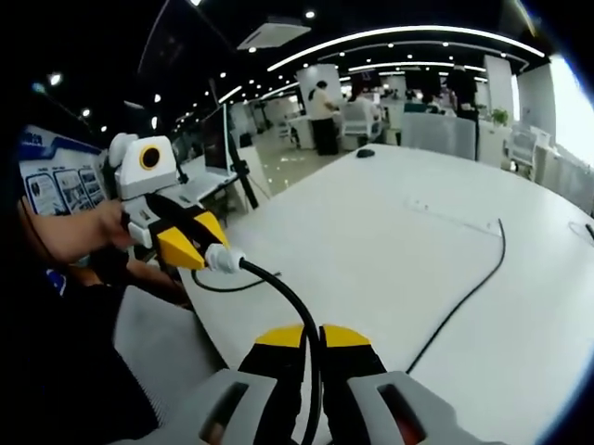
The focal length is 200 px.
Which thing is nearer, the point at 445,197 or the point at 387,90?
the point at 445,197

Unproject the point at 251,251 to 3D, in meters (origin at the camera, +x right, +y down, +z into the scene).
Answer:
(-0.141, 0.054, 0.497)

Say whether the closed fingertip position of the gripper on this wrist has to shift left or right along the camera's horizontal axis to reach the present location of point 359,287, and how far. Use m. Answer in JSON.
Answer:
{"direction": "right", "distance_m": 0.095}

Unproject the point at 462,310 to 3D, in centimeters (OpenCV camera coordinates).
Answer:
(26.9, 13.6, 23.7)

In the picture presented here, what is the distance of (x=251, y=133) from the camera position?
4860 millimetres

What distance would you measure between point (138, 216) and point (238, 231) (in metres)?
0.47

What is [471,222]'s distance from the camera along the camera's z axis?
0.39 m

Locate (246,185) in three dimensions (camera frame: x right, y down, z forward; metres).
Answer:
(-0.252, -0.191, 0.790)

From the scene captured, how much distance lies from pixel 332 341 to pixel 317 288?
28.7 centimetres

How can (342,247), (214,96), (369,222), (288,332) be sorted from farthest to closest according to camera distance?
(214,96) > (369,222) > (342,247) > (288,332)

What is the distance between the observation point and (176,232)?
138mm

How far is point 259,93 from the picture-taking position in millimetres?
4752

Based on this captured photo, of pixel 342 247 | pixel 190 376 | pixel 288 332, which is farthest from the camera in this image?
pixel 342 247

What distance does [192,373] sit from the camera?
0.22 meters

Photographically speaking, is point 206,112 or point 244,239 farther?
point 206,112

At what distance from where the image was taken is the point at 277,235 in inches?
20.84

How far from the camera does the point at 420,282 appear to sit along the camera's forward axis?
31.2cm

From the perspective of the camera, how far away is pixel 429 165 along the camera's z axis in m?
0.70

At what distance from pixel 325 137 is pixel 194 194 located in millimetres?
3384

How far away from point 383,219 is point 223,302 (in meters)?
0.44

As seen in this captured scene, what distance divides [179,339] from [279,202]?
0.54 m

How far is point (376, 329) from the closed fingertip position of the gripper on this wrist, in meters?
0.20

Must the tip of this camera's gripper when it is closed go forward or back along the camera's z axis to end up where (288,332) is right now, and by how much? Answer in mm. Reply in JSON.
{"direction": "back", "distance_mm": 37}

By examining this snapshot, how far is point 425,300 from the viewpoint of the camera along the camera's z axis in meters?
0.28

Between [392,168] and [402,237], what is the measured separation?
0.45 m

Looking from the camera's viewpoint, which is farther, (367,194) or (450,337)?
(367,194)

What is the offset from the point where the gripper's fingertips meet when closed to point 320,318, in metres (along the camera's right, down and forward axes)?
(0.021, 0.087, 0.185)
